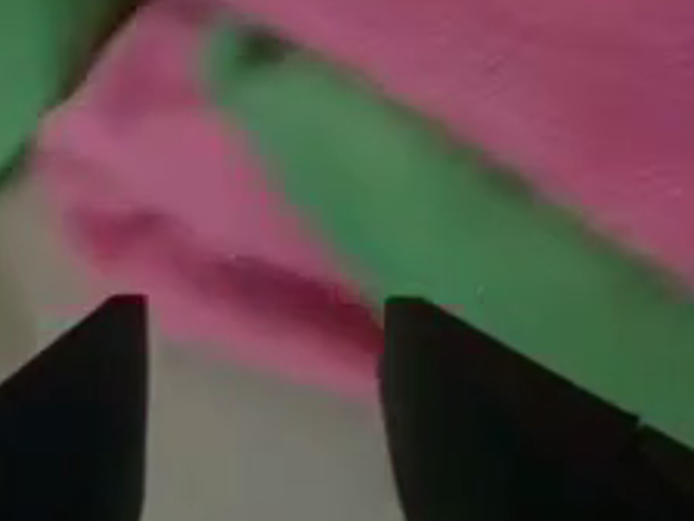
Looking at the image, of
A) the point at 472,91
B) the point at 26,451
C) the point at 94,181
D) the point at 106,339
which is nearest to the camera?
the point at 26,451

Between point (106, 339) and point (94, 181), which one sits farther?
point (94, 181)

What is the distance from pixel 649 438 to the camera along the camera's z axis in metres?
0.076

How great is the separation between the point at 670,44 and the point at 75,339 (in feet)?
0.437

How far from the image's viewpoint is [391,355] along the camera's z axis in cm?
10.5

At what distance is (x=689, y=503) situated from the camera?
0.068 m

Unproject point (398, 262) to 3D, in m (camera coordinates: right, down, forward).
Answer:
(0.009, 0.000, 0.197)

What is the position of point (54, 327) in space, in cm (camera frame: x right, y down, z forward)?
(-7.6, 1.8, 25.5)

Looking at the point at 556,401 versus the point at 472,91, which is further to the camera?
the point at 472,91

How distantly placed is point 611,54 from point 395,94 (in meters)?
0.038

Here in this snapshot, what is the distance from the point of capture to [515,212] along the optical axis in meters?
0.191

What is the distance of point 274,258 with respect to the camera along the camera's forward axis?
0.672 ft

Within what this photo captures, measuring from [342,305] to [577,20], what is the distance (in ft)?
0.233

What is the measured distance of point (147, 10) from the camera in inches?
9.14

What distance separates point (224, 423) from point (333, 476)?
0.029m

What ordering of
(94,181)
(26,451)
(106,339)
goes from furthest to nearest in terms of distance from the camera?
(94,181), (106,339), (26,451)

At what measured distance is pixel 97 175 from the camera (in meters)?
0.217

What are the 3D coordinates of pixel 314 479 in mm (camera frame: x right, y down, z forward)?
(-9, 50, 239)

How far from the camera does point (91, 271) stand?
225 millimetres

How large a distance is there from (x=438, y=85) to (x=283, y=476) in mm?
104

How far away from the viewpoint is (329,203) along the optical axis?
0.648ft

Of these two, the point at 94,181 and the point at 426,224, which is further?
the point at 94,181

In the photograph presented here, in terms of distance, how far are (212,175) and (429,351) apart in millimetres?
121
